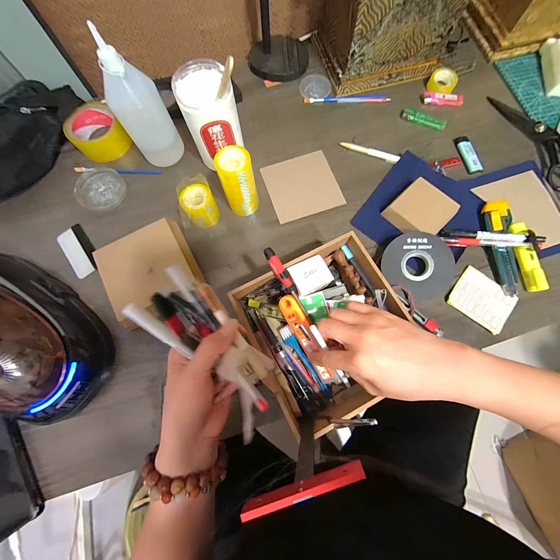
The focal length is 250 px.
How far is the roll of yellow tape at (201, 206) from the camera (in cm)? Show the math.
Edges: (190, 184), (209, 228)
True span ~ 8.0 cm
Apparent span = sqrt((209 - 190)**2 + (228 - 184)**2) = 48 px
Depth = focal length * true span / apparent span = 250 * 8.0 / 48 = 41.7 cm
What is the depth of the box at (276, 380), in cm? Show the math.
Edges: (290, 260), (366, 408)
True span ~ 21.6 cm
Apparent span = sqrt((366 - 290)**2 + (408 - 260)**2) = 166 px
Depth = focal length * true span / apparent span = 250 * 21.6 / 166 = 32.5 cm
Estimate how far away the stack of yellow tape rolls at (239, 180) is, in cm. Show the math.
Edges: (225, 146), (251, 215)
True span ~ 11.7 cm
Apparent span = sqrt((251 - 225)**2 + (215 - 146)**2) = 74 px
Depth = focal length * true span / apparent span = 250 * 11.7 / 74 = 39.5 cm
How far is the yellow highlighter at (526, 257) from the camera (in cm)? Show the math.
Edges: (517, 222), (538, 292)
True span ~ 11.6 cm
Apparent span = sqrt((538 - 517)**2 + (292 - 222)**2) = 73 px
Depth = focal length * true span / apparent span = 250 * 11.6 / 73 = 39.7 cm
